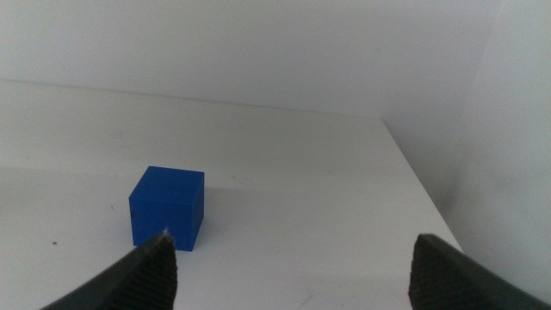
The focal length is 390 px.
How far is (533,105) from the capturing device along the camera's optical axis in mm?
506

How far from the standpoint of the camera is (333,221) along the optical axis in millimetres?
407

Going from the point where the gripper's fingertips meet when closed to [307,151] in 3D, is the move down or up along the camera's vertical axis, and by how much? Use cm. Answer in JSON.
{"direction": "up", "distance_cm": 3.6}

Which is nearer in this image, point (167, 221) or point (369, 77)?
point (167, 221)

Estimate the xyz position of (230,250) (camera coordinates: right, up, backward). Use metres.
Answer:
(-0.041, -0.086, -0.350)

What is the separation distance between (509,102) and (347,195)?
11.58 inches

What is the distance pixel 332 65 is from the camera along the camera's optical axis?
0.63 meters

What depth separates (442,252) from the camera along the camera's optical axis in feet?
0.33

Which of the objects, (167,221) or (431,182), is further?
(431,182)

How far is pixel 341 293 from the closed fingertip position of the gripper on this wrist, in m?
0.22

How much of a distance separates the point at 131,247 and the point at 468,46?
57.8 centimetres

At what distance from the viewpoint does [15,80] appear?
623 millimetres

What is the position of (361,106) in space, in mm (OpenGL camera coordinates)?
(147, 82, -669)

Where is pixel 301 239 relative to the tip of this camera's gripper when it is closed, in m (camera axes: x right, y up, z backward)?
(0.018, -0.051, -0.256)

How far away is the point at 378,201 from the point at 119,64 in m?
0.45

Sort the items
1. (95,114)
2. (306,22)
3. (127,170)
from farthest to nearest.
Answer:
1. (306,22)
2. (95,114)
3. (127,170)

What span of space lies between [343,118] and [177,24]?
0.30 m

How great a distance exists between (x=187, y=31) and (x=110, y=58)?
0.427ft

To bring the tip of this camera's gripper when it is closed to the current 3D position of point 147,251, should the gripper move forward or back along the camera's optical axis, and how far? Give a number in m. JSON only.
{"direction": "back", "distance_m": 0.020}

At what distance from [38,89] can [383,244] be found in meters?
0.55

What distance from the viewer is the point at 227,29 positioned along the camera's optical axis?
0.60m

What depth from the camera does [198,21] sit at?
590 mm

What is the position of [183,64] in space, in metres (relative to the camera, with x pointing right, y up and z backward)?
(-0.146, 0.143, -0.622)

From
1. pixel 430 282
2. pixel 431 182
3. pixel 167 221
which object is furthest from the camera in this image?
pixel 431 182

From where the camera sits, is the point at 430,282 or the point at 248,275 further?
the point at 248,275

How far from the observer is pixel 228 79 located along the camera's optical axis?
2.089ft

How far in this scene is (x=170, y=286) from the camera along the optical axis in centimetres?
11.2
